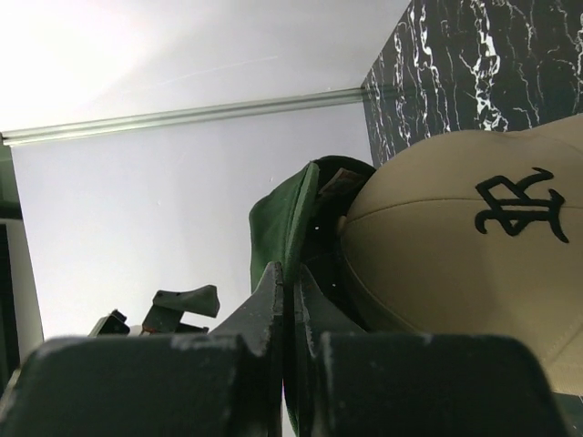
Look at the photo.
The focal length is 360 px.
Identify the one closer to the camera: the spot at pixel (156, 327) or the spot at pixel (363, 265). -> The spot at pixel (363, 265)
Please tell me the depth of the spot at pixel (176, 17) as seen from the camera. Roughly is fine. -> 567 millimetres
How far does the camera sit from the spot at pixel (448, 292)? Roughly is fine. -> 188 millimetres
